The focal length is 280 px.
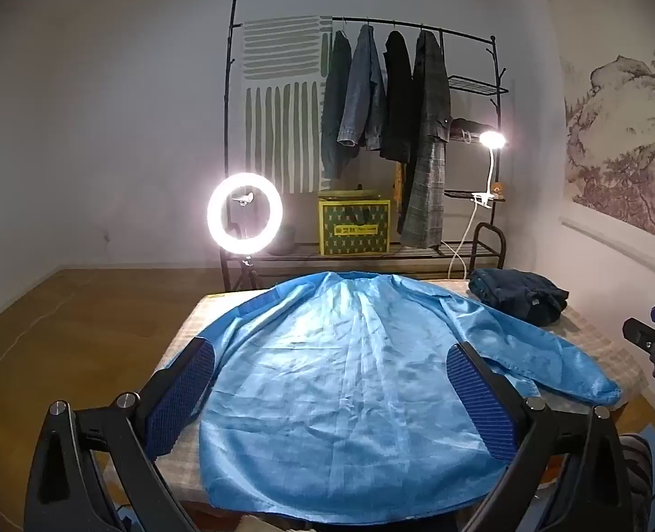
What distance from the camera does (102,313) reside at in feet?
4.173

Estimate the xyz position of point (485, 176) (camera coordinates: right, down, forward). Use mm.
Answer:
(1097, -616, 1651)

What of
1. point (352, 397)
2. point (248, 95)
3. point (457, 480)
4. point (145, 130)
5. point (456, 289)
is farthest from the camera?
point (145, 130)

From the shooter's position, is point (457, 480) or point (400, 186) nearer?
point (457, 480)

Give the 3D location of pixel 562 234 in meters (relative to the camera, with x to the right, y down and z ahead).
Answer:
(1.310, -0.170, 1.153)

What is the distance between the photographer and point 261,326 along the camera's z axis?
24.86 inches

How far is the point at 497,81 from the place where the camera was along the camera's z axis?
107.4 cm

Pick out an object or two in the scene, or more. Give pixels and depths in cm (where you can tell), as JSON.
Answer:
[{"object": "floor", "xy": [52, 312]}, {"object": "blue garment", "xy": [349, 385], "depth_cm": 47.3}]

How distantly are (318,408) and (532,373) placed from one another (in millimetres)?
427

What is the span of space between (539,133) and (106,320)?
2.797 metres

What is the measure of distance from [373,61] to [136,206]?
1827 millimetres

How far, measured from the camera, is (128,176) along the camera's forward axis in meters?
1.606

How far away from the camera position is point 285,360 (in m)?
0.545

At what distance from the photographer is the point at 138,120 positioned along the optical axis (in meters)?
1.464

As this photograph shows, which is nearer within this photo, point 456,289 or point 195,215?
point 456,289

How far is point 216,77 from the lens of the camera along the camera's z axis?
1399 millimetres

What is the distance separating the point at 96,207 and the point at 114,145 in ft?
1.759

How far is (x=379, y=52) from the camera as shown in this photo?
1.023m
